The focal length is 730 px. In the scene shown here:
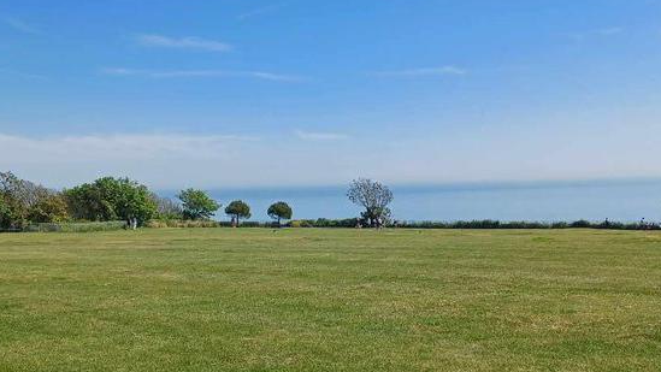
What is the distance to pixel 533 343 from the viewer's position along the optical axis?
11150 mm

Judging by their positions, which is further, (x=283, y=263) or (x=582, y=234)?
(x=582, y=234)

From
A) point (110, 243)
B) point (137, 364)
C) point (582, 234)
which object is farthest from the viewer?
point (582, 234)

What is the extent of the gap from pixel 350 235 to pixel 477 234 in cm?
916

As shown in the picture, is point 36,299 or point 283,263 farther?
point 283,263

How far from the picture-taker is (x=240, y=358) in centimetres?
1019

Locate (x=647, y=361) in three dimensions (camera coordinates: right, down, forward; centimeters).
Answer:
(420, 234, 993)

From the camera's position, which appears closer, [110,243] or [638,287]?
[638,287]

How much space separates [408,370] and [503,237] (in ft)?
126

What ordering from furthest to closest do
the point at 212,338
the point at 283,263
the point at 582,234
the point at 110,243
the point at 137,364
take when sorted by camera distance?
the point at 582,234 > the point at 110,243 > the point at 283,263 > the point at 212,338 > the point at 137,364

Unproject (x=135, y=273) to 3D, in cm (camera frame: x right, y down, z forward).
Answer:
(-599, 270, 2228)

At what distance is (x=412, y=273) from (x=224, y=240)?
26.2 metres

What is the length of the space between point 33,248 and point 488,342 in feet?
105

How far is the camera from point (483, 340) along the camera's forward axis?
11.4 m

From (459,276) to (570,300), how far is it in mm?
5467

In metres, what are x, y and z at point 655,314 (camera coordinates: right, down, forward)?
(5.86, 2.33, 13.50)

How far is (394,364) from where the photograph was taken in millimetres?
9794

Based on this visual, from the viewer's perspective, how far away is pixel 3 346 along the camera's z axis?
1104 centimetres

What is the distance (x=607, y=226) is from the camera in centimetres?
6835

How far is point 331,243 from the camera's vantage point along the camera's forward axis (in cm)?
4106

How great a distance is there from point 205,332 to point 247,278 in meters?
8.54

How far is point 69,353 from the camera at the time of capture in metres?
10.5

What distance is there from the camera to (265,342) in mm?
11261
